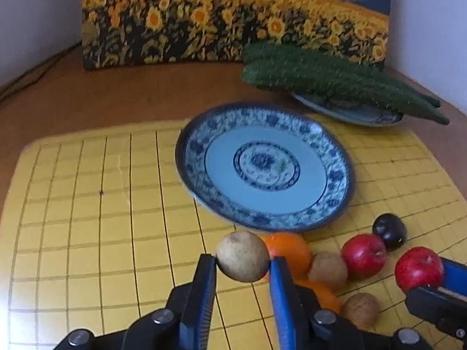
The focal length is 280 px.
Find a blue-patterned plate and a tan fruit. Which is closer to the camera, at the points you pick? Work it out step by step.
Blue-patterned plate: at (265, 167), depth ≈ 22.6 cm
Tan fruit: at (242, 255), depth ≈ 11.3 cm
Compare the depths: 11.3 < 22.6
Closer: tan fruit
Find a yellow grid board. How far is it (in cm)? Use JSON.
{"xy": [101, 229], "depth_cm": 17.4}
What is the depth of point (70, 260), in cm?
15.5
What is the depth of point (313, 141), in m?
0.254
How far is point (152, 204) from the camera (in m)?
0.193
